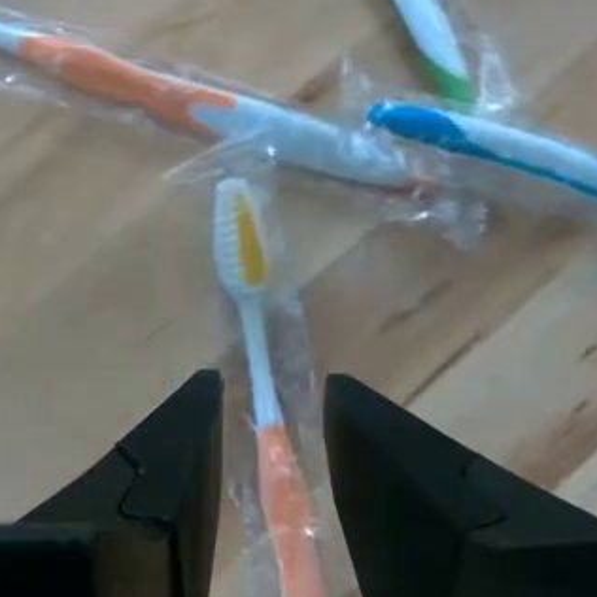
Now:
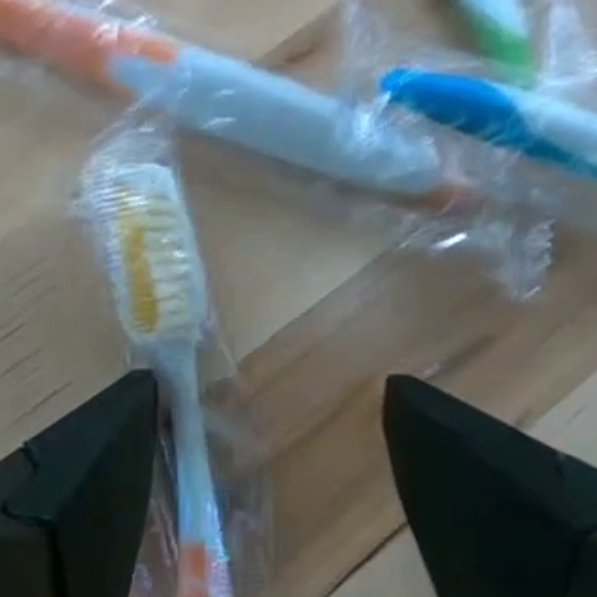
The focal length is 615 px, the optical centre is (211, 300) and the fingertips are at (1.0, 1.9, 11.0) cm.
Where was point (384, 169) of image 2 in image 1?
[371, 171]
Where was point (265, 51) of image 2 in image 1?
[290, 96]
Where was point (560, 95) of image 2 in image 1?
[487, 116]
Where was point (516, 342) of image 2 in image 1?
[468, 283]
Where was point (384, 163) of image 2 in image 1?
[371, 168]
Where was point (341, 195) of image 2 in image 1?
[345, 188]
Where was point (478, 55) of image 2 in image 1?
[432, 93]
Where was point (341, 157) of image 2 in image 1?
[343, 165]
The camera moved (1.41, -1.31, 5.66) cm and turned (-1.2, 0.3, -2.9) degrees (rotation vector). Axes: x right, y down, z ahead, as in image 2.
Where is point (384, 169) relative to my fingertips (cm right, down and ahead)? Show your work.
Match in image 1: (371, 171)
Lens distortion: small
With the camera's turn undone = (371, 171) rotated by (1.2, -0.3, 2.9) degrees = (375, 166)
Parallax in x = 375 - 384 = -9 px, too small to triangulate
Estimated depth ≈ 11.4 cm
Right of the camera = (x - centre x) * depth / focal length = (384 - 211) * 11.4 / 615 = 3.2 cm
Down from the camera = (y - centre y) * depth / focal length = (169 - 300) * 11.4 / 615 = -2.4 cm
From the fingertips = (right, down, depth) - fingertips = (3.2, -2.4, 11.4) - (1.0, 1.9, 11.0) = (2.2, -4.3, 0.4) cm
Between the fingers? no
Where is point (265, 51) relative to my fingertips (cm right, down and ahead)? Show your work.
Match in image 1: (290, 96)
Lens distortion: small
With the camera's turn undone = (290, 96) rotated by (1.2, -0.3, 2.9) degrees = (298, 86)
Parallax in y = 86 - 51 = 35 px
Pixels from centre = 86 - 300 = -214 px
Depth = (focal length * move down - pixels from centre * move ahead) / parallax = (615 * (-1.31) - (-214) * 5.66) / 35 = (-805.65 - (-1211.24)) / 35 = 405.59 / 35 = 11.6 cm
Right of the camera = (x - centre x) * depth / focal length = (265 - 211) * 11.6 / 615 = 1.0 cm
Down from the camera = (y - centre y) * depth / focal length = (51 - 300) * 11.6 / 615 = -4.7 cm
From the fingertips = (right, down, depth) - fingertips = (1.0, -4.7, 11.6) - (1.0, 1.9, 11.0) = (0.0, -6.6, 0.6) cm
Between the fingers? no
